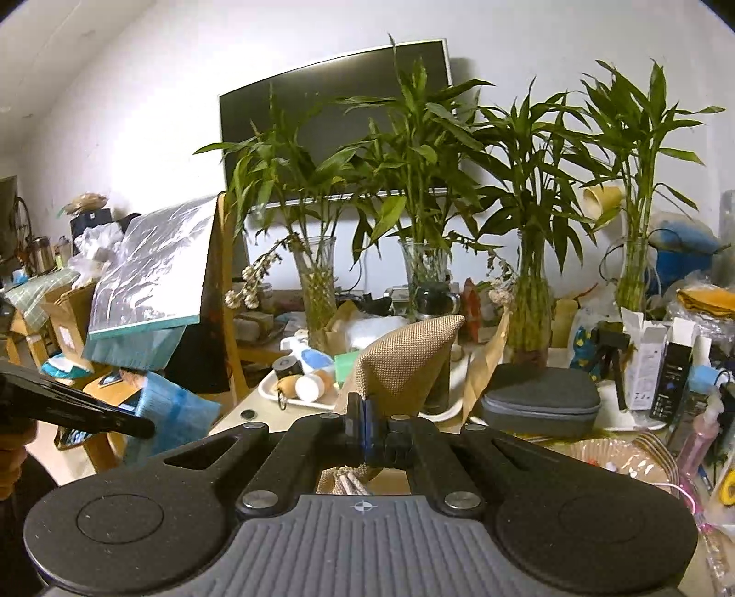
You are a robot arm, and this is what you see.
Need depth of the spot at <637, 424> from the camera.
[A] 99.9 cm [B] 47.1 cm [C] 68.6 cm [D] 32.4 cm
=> [B] 47.1 cm
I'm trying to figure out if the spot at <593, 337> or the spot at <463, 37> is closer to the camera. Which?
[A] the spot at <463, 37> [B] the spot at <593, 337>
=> [B] the spot at <593, 337>
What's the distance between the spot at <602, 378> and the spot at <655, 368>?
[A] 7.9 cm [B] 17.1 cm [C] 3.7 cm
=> [B] 17.1 cm
